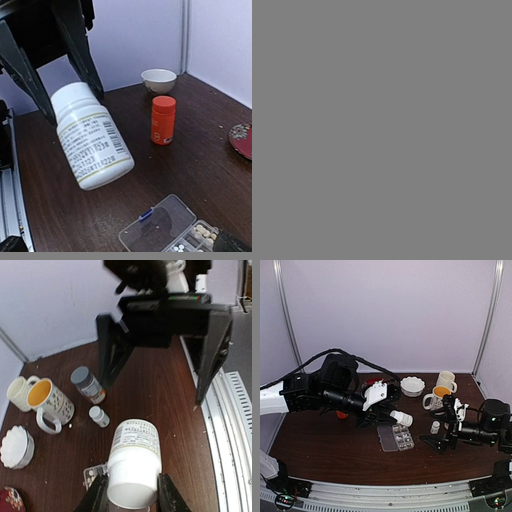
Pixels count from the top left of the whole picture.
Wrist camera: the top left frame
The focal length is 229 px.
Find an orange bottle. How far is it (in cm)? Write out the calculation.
Location: (162, 119)
Edges: (162, 145), (164, 95)
Size in the image = √((164 - 162)² + (145 - 95)²) = 50 px
Actual size ≈ 11.7 cm
Distance = focal length · actual size / size in the image = 229 · 11.7 / 50 = 53.6 cm
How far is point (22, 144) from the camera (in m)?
0.57
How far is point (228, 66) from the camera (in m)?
0.73
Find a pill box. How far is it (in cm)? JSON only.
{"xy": [157, 230], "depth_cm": 35.5}
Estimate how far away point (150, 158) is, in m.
0.50
